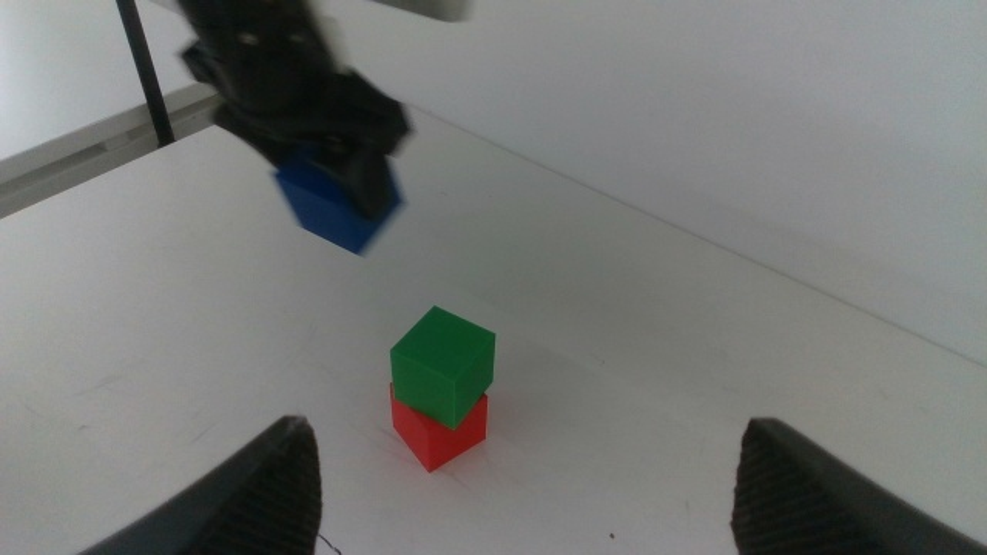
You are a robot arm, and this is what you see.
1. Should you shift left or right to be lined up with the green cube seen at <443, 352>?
Left
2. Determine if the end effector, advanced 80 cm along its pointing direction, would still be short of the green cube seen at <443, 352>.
No
